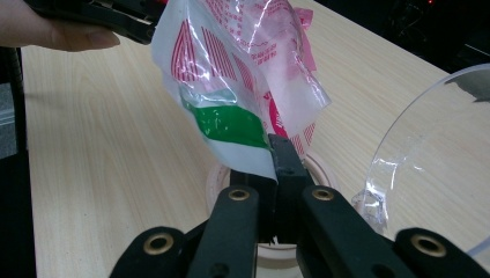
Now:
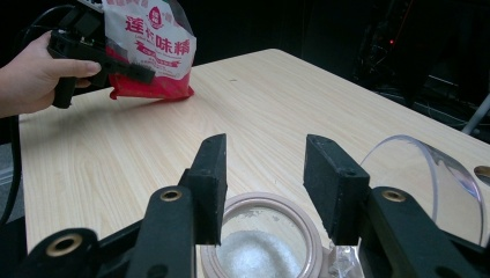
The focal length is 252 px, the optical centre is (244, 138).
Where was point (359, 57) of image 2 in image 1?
[391, 17]
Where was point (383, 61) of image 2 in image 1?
[415, 25]
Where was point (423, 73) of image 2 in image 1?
[460, 40]
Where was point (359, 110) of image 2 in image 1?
[389, 69]
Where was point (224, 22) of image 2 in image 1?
out of view
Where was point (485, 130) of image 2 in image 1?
out of view
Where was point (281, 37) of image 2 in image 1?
out of view
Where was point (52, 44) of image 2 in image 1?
out of view
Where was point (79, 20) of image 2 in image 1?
out of view
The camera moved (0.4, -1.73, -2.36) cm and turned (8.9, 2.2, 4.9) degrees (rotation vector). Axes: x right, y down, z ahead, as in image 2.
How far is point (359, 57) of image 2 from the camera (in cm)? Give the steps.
Same point in image 1: (391, 17)
Lens distortion: small
Without the rotation = (391, 17) rotated by (-8.9, -2.2, -4.9) degrees = (362, 54)
Shift in x = 362 - 359 = 3 px, too small to triangulate
Depth by eye ≈ 163.1 cm
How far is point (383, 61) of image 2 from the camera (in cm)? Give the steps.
Same point in image 1: (415, 25)
Lens distortion: small
Without the rotation = (415, 25) rotated by (-8.9, -2.2, -4.9) degrees = (384, 59)
Shift in y = 59 - 61 = -2 px, too small to triangulate
Depth by eye ≈ 183.0 cm
